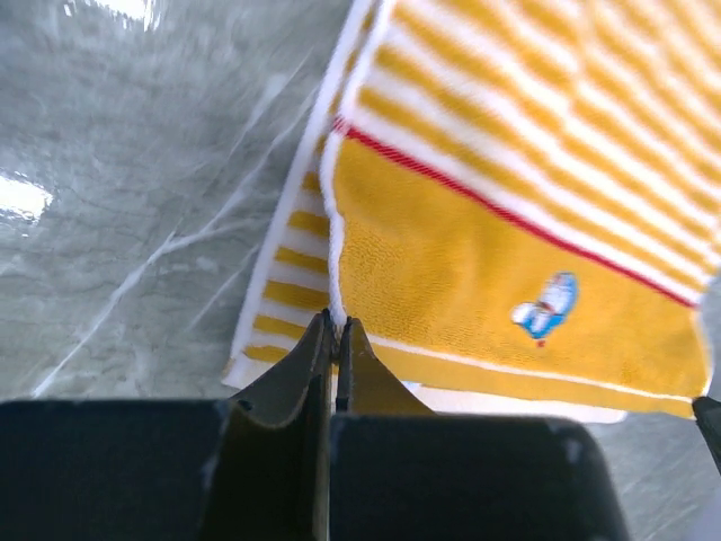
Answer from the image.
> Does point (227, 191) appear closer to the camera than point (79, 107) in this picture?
no
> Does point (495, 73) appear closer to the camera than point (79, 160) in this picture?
no
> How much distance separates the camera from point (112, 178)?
15.0 cm
